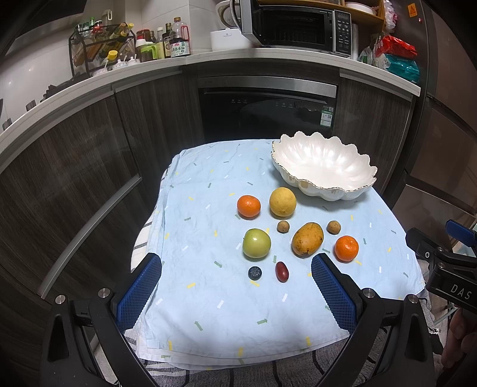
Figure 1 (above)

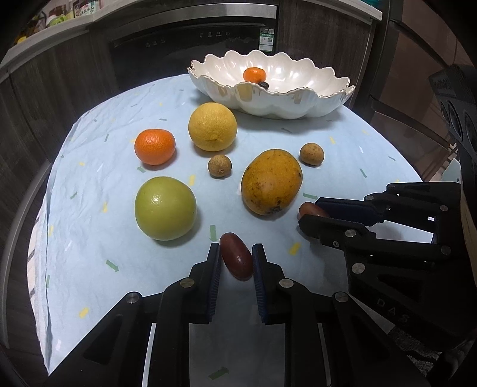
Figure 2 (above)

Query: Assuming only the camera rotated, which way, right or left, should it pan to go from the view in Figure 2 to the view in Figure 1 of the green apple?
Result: left
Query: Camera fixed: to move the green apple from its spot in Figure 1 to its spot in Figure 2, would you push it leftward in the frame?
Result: yes
